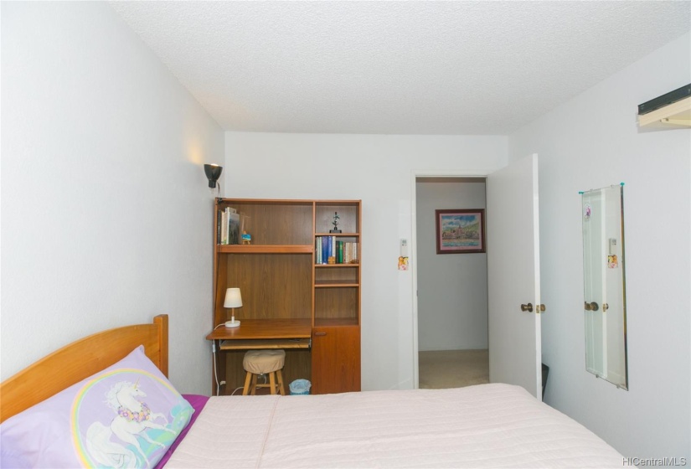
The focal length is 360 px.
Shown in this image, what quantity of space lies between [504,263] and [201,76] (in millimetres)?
2710

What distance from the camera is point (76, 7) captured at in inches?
52.4

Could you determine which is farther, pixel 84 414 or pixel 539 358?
pixel 539 358

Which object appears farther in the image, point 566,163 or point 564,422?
point 566,163

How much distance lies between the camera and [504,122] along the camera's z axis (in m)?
3.13

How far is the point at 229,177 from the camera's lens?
10.9 ft

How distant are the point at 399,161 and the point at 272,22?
6.63ft

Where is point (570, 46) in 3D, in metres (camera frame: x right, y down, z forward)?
(1.17, -0.98, 1.87)

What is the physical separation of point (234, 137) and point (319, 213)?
1043 mm

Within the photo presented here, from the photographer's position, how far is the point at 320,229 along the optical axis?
3385 mm

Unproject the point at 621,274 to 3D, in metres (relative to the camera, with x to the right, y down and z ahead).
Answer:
(1.62, 0.23, 2.11)

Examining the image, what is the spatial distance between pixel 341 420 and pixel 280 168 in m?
2.38

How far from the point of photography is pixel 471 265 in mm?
4824

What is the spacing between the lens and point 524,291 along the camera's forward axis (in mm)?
2744

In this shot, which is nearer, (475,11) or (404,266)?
(475,11)

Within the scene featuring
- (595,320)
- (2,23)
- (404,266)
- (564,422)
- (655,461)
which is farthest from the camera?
(404,266)

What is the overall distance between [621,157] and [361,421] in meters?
2.08

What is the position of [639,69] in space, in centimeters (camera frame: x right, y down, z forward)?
(164, -92, 202)

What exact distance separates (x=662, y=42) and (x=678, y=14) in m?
0.27

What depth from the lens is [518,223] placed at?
284 cm

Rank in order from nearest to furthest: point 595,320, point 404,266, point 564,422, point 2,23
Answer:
point 2,23, point 564,422, point 595,320, point 404,266

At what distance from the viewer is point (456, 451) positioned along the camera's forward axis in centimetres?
130

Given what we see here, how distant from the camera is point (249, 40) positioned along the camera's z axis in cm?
180
